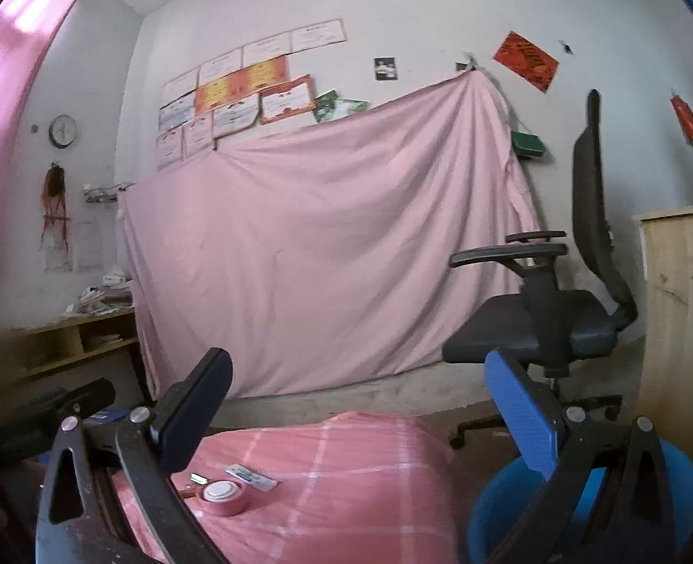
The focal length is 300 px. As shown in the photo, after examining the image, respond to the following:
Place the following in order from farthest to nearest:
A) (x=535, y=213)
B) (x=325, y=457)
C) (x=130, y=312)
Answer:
(x=130, y=312)
(x=535, y=213)
(x=325, y=457)

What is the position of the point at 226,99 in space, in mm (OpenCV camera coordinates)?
(-608, -896, 1171)

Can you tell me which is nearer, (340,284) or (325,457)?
(325,457)

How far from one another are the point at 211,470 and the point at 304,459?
0.412 feet

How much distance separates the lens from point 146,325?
111.6 cm

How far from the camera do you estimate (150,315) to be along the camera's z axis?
1.156m

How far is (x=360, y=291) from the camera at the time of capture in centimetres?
111.5

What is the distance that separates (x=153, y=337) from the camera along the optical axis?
113.6 centimetres

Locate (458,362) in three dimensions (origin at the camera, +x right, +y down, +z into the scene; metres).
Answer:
(0.247, 0.180, 0.605)

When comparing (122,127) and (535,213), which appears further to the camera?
(122,127)

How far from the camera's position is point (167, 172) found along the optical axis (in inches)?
47.33

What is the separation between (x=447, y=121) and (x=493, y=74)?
0.421 m

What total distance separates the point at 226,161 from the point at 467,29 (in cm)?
137.9

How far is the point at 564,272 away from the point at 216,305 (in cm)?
149.7

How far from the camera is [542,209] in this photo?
0.997 meters

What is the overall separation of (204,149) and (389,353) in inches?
49.29

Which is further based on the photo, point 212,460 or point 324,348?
point 324,348

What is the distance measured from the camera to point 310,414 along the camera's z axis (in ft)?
4.026

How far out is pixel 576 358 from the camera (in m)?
0.426

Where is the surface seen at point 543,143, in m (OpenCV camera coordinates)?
(0.869, -0.598, 0.975)

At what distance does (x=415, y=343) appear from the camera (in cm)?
109.6

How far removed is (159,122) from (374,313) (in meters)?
1.557

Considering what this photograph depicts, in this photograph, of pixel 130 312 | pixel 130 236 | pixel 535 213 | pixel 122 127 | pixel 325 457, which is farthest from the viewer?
pixel 122 127
